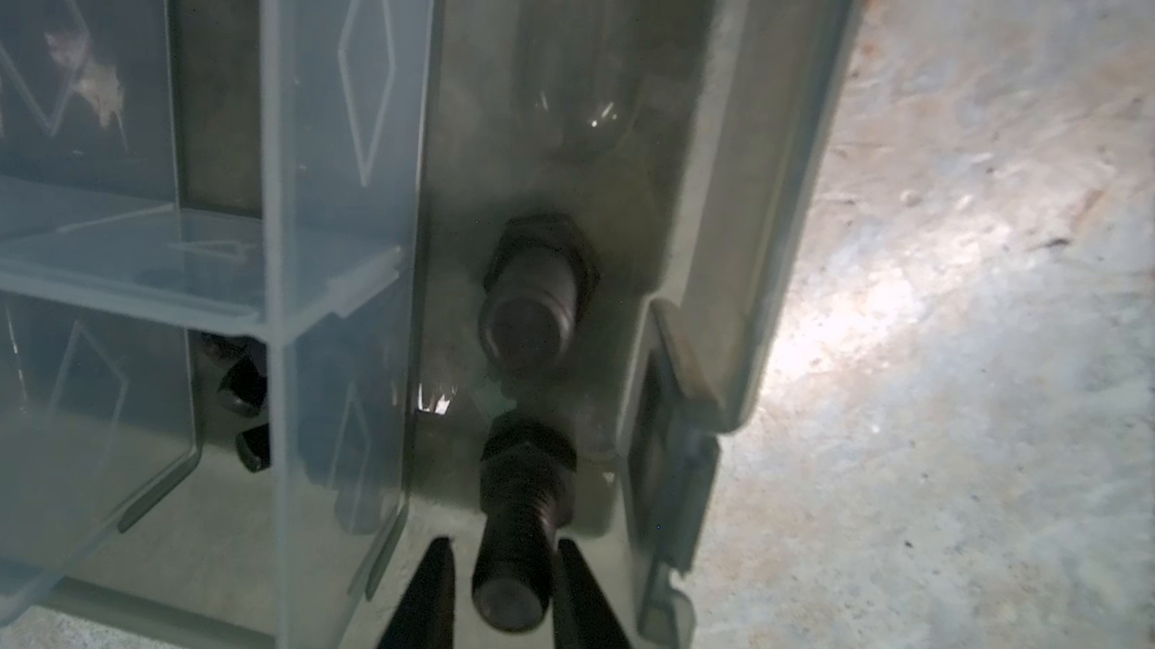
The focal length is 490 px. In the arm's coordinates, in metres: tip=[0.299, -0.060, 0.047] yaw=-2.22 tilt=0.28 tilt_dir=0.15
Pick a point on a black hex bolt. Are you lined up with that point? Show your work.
Black hex bolt: at (528, 454)
Going straight down, the gripper lands at: (505, 549)
Error right in the image ≈ 0.001 m
Error up in the image ≈ 0.003 m
Image right, in the arm's axes = (cos(yaw), sin(yaw)) = (cos(-2.22), sin(-2.22)) = (-0.605, -0.797)
Image up, in the arm's axes = (-sin(yaw), cos(yaw)) = (0.797, -0.605)
Move = error right × image right + error up × image up = 0.001 × (-0.605, -0.797) + 0.003 × (0.797, -0.605) = (0.002, -0.003) m
New position = tip + move = (0.299, -0.060) + (0.002, -0.003) = (0.301, -0.063) m
Length of the move = √(0.002² + (-0.003)²) = 0.004 m
Lined up (within 0.02 m)? 0.004 < 0.02, so yes
